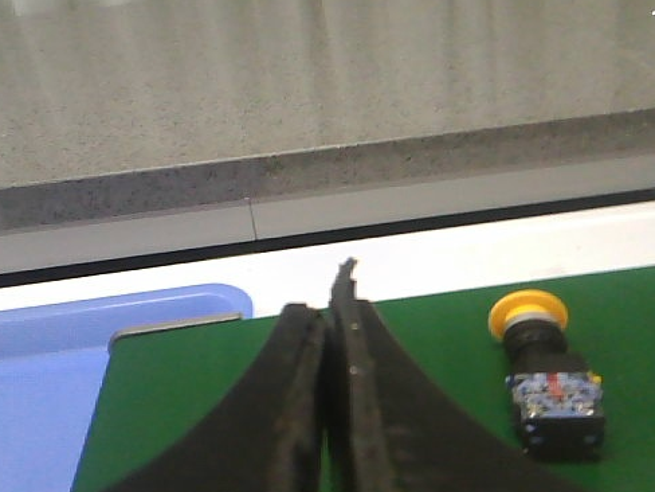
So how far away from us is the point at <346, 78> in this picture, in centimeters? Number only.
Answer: 64.6
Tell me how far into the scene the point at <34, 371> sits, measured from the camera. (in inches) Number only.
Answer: 18.7
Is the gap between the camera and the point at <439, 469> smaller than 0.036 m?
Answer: Nope
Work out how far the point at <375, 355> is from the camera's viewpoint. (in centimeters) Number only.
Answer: 9.2
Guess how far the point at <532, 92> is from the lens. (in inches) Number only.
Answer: 22.7
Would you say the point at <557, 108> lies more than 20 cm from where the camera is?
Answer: Yep
